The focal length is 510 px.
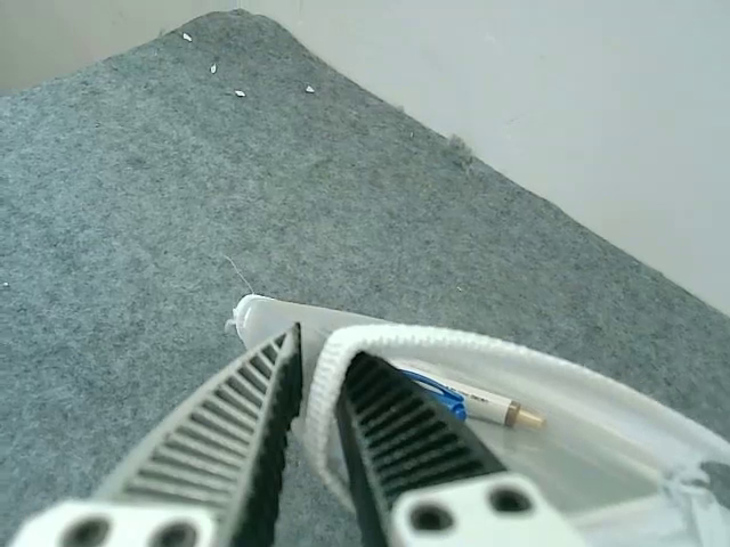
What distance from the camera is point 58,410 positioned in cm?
26.0

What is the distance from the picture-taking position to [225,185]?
1.191 ft

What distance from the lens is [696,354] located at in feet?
1.195

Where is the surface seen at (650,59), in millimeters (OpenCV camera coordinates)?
(193, -148, 348)

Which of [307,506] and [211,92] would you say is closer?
[307,506]

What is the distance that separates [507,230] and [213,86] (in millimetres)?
262

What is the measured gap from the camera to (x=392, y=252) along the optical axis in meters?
0.360

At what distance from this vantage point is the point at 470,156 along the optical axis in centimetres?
43.8

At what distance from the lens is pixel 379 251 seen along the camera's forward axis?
1.174 ft

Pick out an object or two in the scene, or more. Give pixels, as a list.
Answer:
- pen (457,399)

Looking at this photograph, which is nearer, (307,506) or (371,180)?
(307,506)

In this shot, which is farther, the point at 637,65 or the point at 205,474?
the point at 637,65

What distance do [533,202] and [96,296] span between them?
326mm

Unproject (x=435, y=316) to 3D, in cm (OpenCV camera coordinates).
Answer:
(4.6, 2.4, 33.6)

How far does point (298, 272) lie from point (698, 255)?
0.304m

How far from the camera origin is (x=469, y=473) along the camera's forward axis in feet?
0.281

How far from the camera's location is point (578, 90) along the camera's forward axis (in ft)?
1.263

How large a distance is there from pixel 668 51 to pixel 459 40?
152mm
